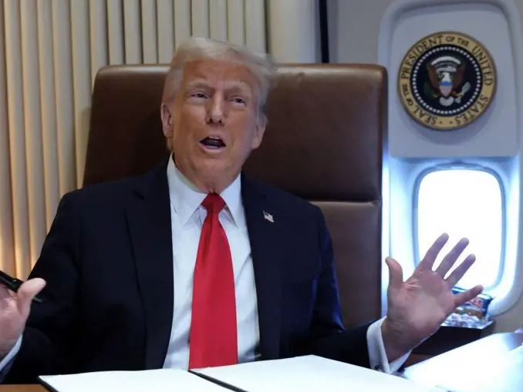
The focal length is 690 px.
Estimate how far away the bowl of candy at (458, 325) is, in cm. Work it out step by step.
Opposite edges: (412, 353), (487, 309)
True size ~ 25.4 cm
Size in the image = sqrt((487 - 412)**2 + (353 - 309)**2) = 87 px
Depth = focal length * true size / size in the image = 690 * 25.4 / 87 = 201.4 cm
